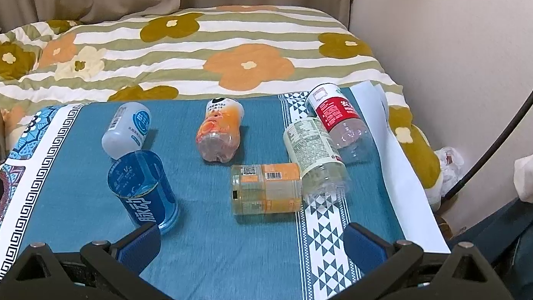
Toward the orange-printed bottle at column 267, row 188, the white bottle at column 125, row 135 must move in the image in this vertical direction: down.
In the image, the white bottle at column 125, row 135 is, relative to the orange-printed bottle at column 267, row 188, on the left.
